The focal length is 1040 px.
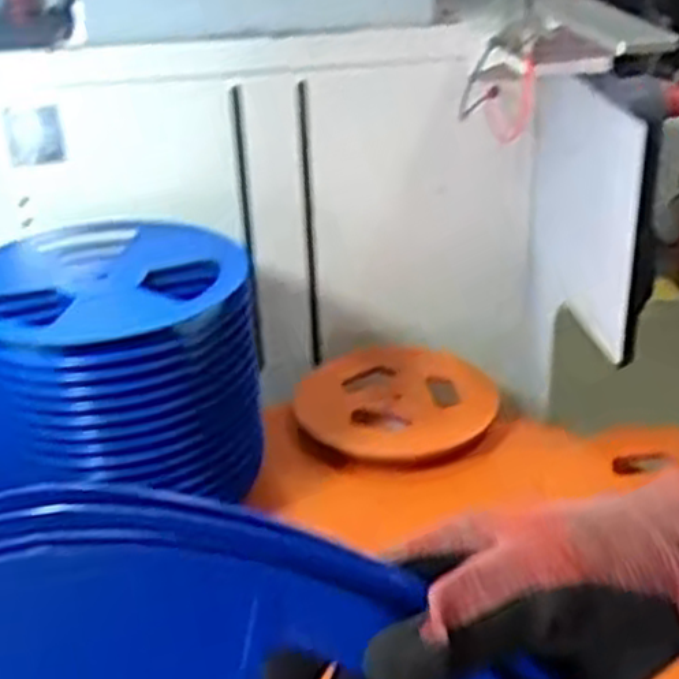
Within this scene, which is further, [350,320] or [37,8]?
[350,320]

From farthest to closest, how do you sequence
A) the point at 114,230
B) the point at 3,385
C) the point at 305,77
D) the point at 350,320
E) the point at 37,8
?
the point at 350,320 → the point at 37,8 → the point at 305,77 → the point at 114,230 → the point at 3,385

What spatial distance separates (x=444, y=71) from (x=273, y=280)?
1.391 ft

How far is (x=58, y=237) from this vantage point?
50.02 inches

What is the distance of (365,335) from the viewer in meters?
1.788

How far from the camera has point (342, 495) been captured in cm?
132.0

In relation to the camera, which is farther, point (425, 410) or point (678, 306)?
point (678, 306)

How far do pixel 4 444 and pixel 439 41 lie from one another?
2.596 ft

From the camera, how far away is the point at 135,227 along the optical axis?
125.8 cm

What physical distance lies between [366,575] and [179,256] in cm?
92.0

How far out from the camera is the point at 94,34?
1340 mm

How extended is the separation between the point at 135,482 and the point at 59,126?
19.16 inches

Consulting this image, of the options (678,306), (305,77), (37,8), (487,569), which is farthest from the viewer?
(678,306)

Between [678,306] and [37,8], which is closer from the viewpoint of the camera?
[37,8]

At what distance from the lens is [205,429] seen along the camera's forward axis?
1.209 m

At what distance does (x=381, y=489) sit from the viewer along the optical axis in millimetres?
1323

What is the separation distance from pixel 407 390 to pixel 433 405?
51 millimetres

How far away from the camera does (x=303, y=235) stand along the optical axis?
1633mm

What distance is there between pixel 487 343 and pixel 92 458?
0.888m

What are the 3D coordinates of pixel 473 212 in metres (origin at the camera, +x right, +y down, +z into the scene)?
(0.211, -0.201, 1.627)

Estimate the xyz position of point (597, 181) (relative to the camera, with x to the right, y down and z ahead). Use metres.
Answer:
(0.382, -0.235, 1.517)

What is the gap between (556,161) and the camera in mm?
1484

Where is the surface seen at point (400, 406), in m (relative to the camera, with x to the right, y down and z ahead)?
(0.083, 0.090, 1.391)
